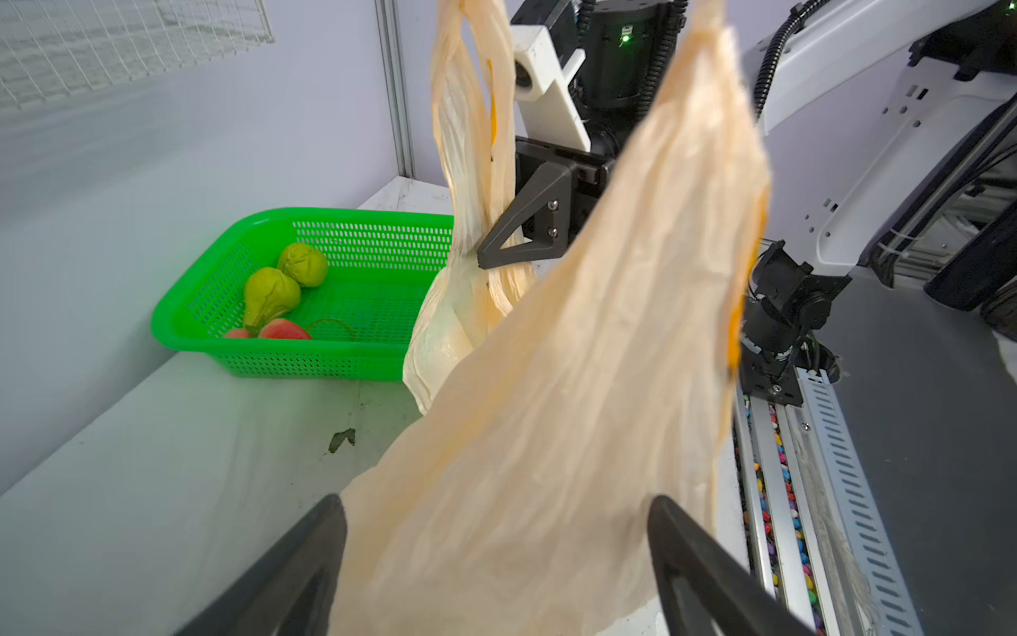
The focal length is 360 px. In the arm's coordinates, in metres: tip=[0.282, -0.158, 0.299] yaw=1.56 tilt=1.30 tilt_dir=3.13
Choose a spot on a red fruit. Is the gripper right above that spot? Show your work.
Red fruit: at (287, 327)
Where the gripper would land: below the image
Offset right in the image: about -0.255 m
Offset up in the image: about 0.286 m
Image right, in the arm's axes = (cos(yaw), sin(yaw)) = (cos(1.56), sin(1.56)) = (0.011, 1.000)
Image up, in the arm's axes = (-sin(yaw), cos(yaw)) = (-1.000, 0.011)
Move = offset right * image right + offset up * image up = -0.255 * (0.011, 1.000) + 0.286 * (-1.000, 0.011) = (-0.289, -0.252) m
Target = tip + move = (0.282, -0.158) + (-0.289, -0.252) = (-0.007, -0.410) m
Distance to move = sqrt((-0.289)^2 + (-0.252)^2) = 0.383 m
Lined up (within 0.02 m)? 0.383 >= 0.02, so no
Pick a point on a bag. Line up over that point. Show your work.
Bag: at (471, 285)
Where the gripper would land: below the image
Offset right in the image: about -0.015 m
Offset up in the image: about 0.149 m
Image right, in the arm's axes = (cos(yaw), sin(yaw)) = (cos(1.56), sin(1.56)) = (0.011, 1.000)
Image up, in the arm's axes = (-sin(yaw), cos(yaw)) = (-1.000, 0.011)
Move = offset right * image right + offset up * image up = -0.015 * (0.011, 1.000) + 0.149 * (-1.000, 0.011) = (-0.149, -0.013) m
Target = tip + move = (0.282, -0.158) + (-0.149, -0.013) = (0.133, -0.171) m
Distance to move = sqrt((-0.149)^2 + (-0.013)^2) = 0.150 m
Lined up before moving (within 0.02 m)? 0.150 >= 0.02, so no
